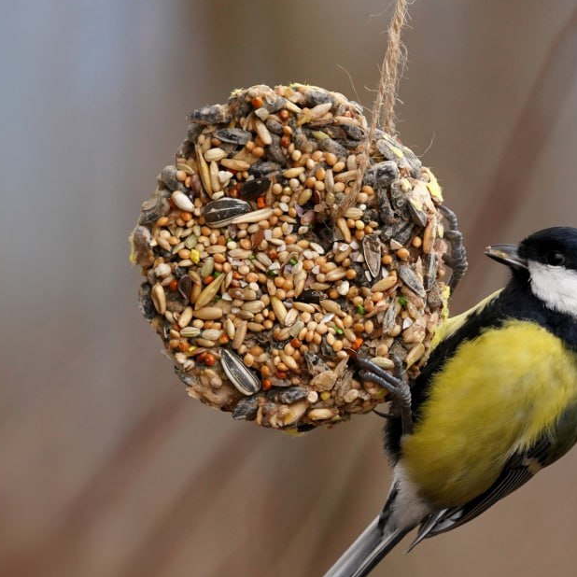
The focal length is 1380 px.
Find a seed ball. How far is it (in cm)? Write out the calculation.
Pixel: (292, 257)
Endpoints: (277, 87), (304, 429)
Span in pixels = sqrt((304 - 277)^2 + (429 - 87)^2) = 343 px
Real span: about 7.9 cm
Distance from the camera = focal length * real span / span in pixels = 1380 * 7.9 / 343 = 31.8 cm
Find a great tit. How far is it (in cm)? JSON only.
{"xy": [490, 401], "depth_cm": 36.7}
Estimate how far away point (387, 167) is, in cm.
31.5
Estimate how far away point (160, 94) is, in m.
0.469
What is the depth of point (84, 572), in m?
0.475
